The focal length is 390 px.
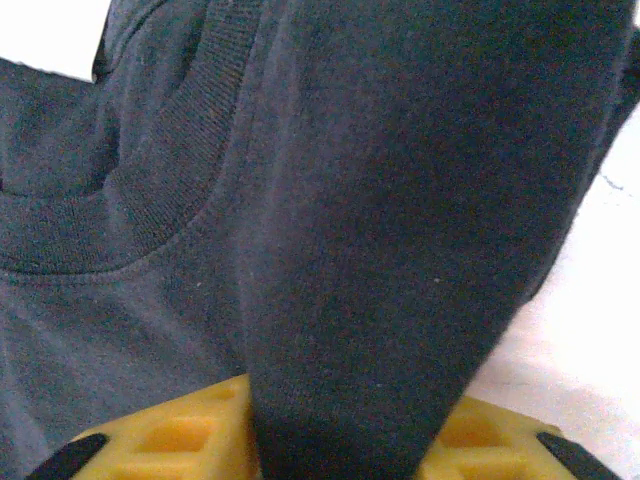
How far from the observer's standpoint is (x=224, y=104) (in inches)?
3.97

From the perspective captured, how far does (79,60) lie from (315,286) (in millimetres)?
119

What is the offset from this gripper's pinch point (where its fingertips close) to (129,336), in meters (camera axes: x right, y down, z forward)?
(-0.062, -0.006, 0.032)

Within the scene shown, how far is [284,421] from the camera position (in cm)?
6.9

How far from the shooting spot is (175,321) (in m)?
0.12

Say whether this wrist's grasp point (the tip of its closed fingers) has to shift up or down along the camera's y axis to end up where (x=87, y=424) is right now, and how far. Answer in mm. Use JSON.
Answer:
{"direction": "down", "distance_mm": 34}

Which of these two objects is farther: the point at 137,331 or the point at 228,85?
the point at 137,331

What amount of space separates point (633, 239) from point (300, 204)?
2.52 inches

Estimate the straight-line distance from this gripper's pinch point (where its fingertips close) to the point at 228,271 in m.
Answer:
0.04

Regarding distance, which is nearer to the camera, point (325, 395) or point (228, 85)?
point (325, 395)

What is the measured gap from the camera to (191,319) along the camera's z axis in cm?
11.4

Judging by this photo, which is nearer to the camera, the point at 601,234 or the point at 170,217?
the point at 601,234

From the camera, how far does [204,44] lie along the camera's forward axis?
0.10 m

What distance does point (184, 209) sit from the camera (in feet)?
0.36

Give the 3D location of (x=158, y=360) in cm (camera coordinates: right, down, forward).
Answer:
(-5.1, 3.6, 12.3)

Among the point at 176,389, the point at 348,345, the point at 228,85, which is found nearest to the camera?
the point at 348,345

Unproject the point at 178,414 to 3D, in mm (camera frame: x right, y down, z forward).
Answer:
(-26, 31, 71)

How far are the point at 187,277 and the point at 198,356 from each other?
0.077 ft

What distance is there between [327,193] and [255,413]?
4.2cm

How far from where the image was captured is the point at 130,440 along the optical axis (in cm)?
6.3

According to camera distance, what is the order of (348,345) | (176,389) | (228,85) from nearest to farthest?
(348,345) < (228,85) < (176,389)

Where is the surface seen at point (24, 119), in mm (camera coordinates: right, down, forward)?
(-105, -44, 138)

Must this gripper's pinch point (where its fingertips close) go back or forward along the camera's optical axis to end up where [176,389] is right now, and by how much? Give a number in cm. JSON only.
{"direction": "forward", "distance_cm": 2.9}

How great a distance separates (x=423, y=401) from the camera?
0.06 metres

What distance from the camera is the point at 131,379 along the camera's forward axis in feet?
0.42

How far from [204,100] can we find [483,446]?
0.330 feet
